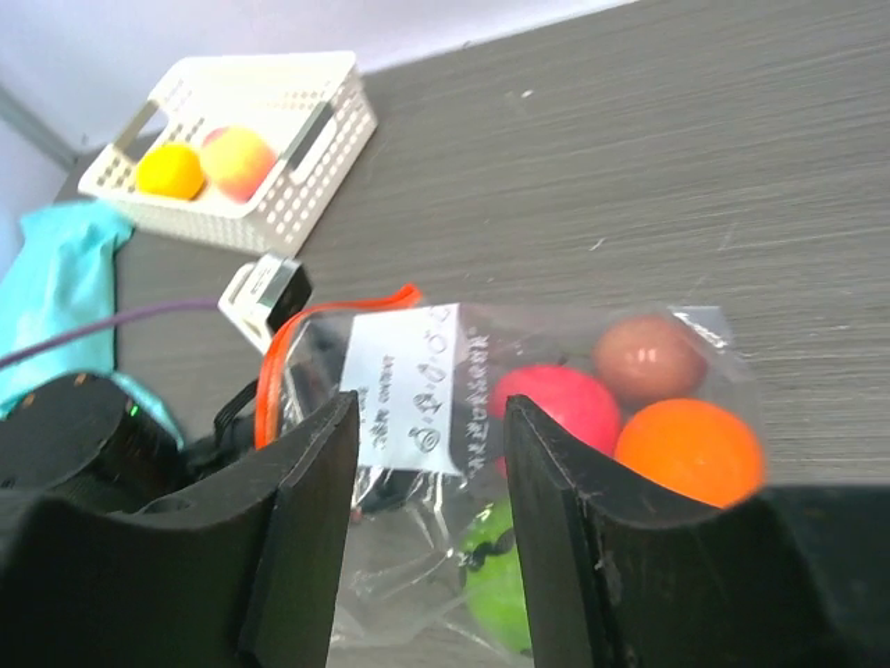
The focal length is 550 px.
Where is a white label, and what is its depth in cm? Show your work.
Pixel: (399, 354)
Opposite edges: (399, 311), (399, 468)
Size in pixels = 468 - 311 = 157 px
True size: about 7.6 cm
Distance = focal length * true size / size in pixels = 550 * 7.6 / 157 = 26.6 cm
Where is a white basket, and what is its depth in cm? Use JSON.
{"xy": [320, 146], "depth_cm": 53.6}
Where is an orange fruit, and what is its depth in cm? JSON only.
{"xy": [690, 446], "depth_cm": 27.5}
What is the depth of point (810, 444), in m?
0.313
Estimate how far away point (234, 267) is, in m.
0.573
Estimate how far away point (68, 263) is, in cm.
61.4
